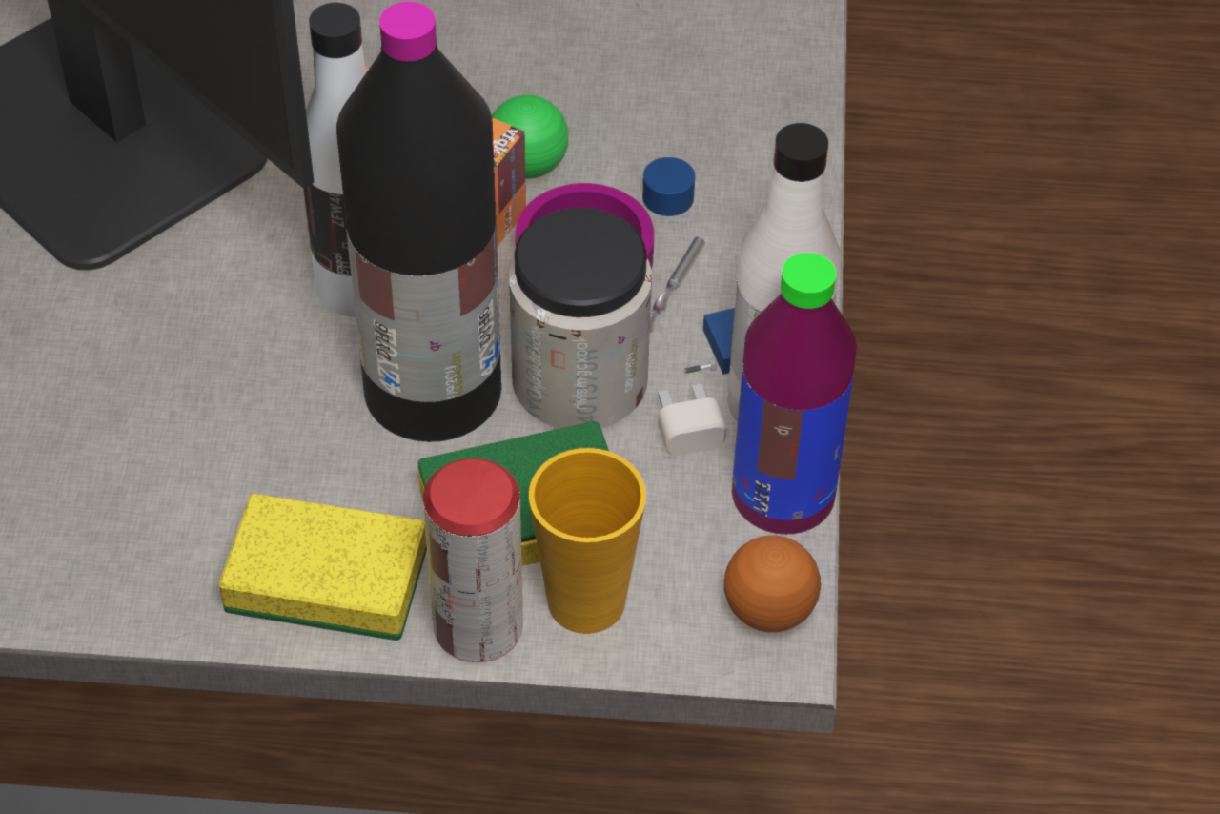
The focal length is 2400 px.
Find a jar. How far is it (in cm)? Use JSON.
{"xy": [579, 317], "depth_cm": 142.6}
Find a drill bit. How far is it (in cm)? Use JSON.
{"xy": [677, 277], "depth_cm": 158.0}
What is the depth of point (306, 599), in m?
1.39
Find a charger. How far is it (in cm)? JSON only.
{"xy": [691, 423], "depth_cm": 148.2}
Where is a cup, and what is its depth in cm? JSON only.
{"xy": [587, 510], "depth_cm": 139.9}
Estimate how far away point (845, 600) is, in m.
2.20
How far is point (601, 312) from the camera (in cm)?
142.2
